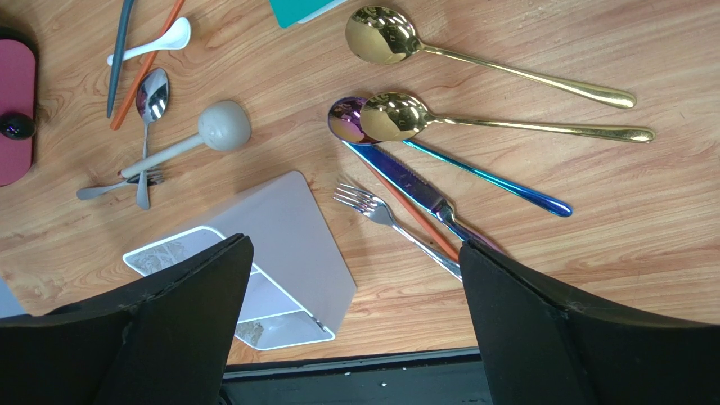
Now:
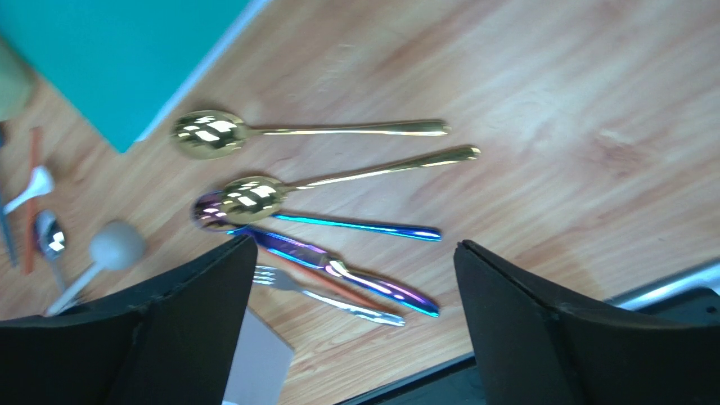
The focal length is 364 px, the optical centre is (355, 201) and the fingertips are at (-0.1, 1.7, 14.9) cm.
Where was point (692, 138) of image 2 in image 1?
out of view
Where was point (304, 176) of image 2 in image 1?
[456, 110]
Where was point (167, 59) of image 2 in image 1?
out of view
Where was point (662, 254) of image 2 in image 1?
out of view
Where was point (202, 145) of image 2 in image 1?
[368, 45]
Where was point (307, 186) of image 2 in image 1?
[455, 121]
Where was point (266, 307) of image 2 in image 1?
[348, 236]
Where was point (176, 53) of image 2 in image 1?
out of view
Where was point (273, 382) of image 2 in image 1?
[340, 308]
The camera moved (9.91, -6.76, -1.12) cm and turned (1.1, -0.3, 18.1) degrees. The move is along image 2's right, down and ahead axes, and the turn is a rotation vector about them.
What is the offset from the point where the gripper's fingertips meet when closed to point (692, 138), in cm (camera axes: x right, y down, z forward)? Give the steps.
In image 1: out of view, so can't triangulate
Depth by eye ≈ 23.8 cm
Right of the camera ≈ 22.3 cm
Down from the camera ≈ -4.2 cm
From the fingertips = (right, down, depth) − fingertips = (22.3, -4.2, 23.8) − (-0.1, 1.7, 14.9) = (22.4, -5.9, 8.9) cm
Between the fingers? no
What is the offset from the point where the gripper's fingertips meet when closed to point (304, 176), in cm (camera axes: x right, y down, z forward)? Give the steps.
In image 1: (456, 110)
Lens distortion: small
Without the rotation = (456, 110) rotated by (-1.1, 0.3, -18.1) degrees = (425, 90)
Parallax in x = 425 − 304 = 121 px
Pixels from centre = 425 − 355 = 70 px
Depth = (focal length × move right − pixels from centre × move ahead) / parallax = (364 × 9.91 − 70 × (-1.12)) / 121 = (3607.24 − (-78.4)) / 121 = 3685.64 / 121 = 30.5 cm
Right of the camera = (x − centre x) × depth / focal length = (304 − 355) × 30.5 / 364 = -4.3 cm
Down from the camera = (y − centre y) × depth / focal length = (176 − 201) × 30.5 / 364 = -2.1 cm
From the fingertips = (right, down, depth) − fingertips = (-4.3, -2.1, 30.5) − (-0.1, 1.7, 14.9) = (-4.2, -3.8, 15.6) cm
Between the fingers? no
